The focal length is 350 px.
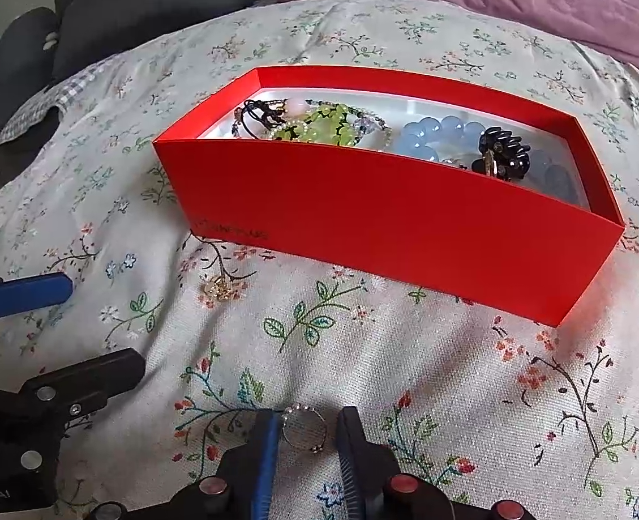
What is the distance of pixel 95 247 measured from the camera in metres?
0.177

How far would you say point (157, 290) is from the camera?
155 mm

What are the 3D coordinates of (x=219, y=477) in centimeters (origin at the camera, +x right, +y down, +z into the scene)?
(-2.4, 5.1, 6.9)

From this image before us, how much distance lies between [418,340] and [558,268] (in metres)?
0.059

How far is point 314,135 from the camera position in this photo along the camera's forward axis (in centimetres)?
14.9

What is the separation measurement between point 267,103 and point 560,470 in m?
0.206

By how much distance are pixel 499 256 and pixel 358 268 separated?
0.058m

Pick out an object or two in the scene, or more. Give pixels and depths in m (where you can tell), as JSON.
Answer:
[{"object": "thin silver ring", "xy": [301, 428]}, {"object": "red box", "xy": [397, 221], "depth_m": 0.119}]

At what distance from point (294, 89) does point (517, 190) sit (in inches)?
5.59

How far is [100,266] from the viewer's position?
0.555 feet

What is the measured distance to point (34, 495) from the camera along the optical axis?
2.11 inches

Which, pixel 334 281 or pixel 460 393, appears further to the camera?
pixel 334 281

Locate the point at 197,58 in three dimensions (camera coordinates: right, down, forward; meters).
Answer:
(-0.156, -0.281, 0.395)

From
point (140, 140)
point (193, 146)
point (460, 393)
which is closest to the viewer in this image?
point (460, 393)

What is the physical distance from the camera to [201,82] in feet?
1.057

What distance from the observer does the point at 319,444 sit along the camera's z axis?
0.104m

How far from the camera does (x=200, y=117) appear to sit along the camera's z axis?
155 millimetres

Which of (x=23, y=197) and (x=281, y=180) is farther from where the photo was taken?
(x=23, y=197)
